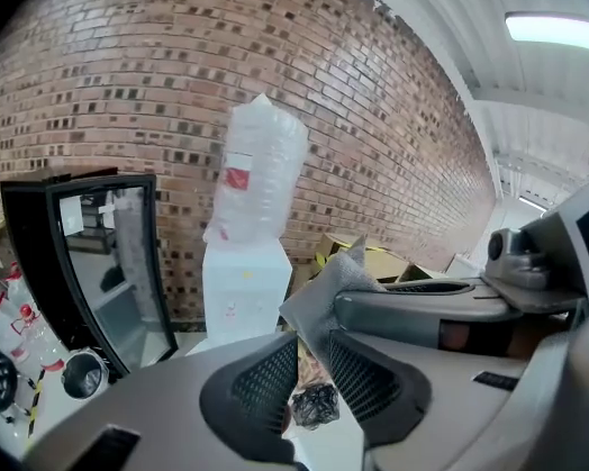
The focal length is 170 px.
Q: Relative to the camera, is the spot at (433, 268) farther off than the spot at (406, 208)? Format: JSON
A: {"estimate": true}
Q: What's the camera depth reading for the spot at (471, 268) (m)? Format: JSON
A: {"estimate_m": 1.817}
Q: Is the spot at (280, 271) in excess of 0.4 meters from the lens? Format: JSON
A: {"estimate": true}
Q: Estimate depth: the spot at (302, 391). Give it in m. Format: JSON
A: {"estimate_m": 0.761}
